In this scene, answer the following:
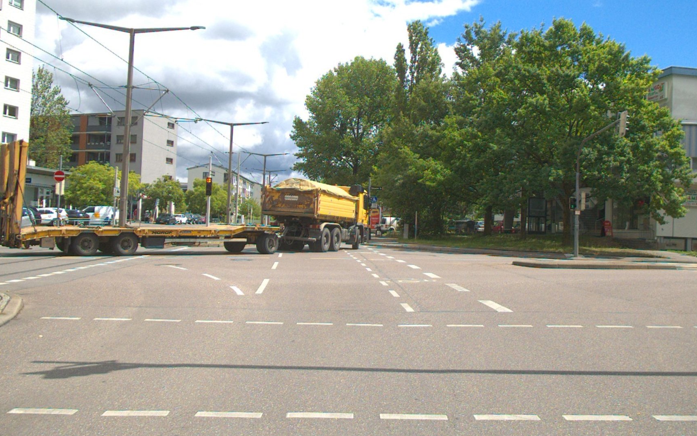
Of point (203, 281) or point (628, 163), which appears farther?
point (628, 163)

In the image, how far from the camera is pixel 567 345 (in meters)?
7.66

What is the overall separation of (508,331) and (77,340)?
533 centimetres

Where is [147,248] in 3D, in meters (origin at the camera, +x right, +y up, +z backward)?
(-7.01, -0.99, -23.03)

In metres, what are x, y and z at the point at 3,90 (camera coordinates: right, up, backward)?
(-35.38, 12.41, -68.03)

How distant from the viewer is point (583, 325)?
359 inches

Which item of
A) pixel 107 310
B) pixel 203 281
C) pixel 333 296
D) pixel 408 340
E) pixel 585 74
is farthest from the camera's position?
pixel 585 74

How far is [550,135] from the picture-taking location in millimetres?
33802

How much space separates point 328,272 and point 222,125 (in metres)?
45.5

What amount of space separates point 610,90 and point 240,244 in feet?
65.7

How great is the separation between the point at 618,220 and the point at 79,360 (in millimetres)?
45050

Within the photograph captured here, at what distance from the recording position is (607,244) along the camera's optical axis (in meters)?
38.9

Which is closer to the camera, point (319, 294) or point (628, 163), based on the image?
point (319, 294)

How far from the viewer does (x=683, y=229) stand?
40.9 metres

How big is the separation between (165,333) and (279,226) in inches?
708

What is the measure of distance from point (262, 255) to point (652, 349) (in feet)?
61.5

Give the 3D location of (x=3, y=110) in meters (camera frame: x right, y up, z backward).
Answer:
(-35.41, 10.52, -68.02)

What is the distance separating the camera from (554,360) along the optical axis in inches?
270

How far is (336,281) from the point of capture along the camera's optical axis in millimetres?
14887

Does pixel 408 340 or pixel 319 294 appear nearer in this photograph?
pixel 408 340

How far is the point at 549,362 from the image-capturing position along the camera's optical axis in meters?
6.81

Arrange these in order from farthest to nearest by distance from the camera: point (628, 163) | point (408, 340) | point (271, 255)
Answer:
point (628, 163) → point (271, 255) → point (408, 340)

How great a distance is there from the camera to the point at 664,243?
40.1 m
